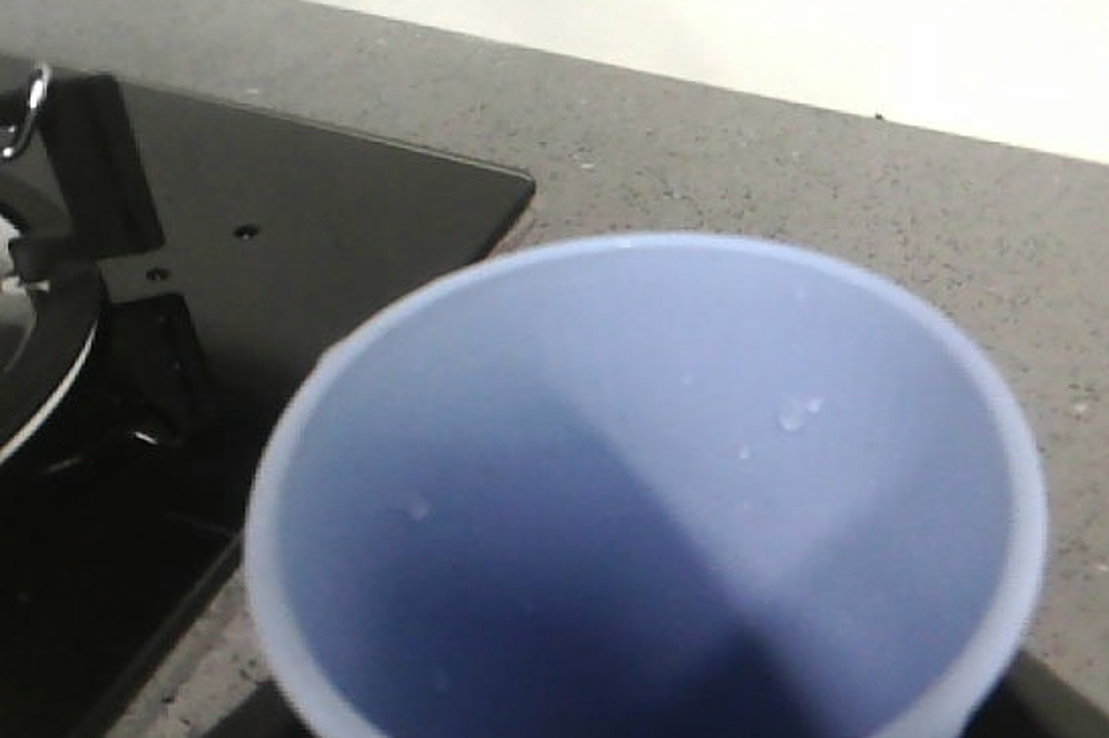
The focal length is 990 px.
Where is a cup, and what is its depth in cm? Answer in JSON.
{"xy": [643, 534], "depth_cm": 15.4}
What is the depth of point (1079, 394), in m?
0.283
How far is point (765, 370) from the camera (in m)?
0.141
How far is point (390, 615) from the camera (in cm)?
12.1
